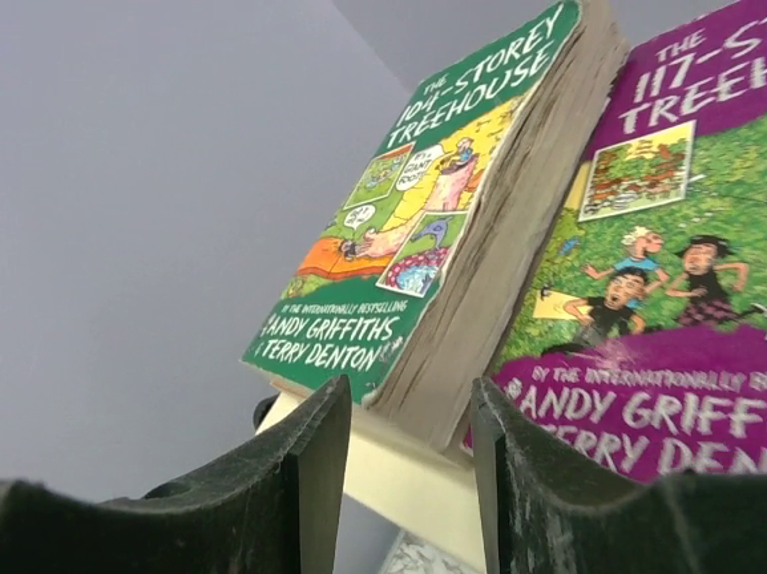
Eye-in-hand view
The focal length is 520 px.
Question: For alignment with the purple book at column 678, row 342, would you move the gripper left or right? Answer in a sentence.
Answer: From the hand's current position, the purple book at column 678, row 342 is to the right.

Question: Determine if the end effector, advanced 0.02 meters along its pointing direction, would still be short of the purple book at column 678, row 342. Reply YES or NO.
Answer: NO

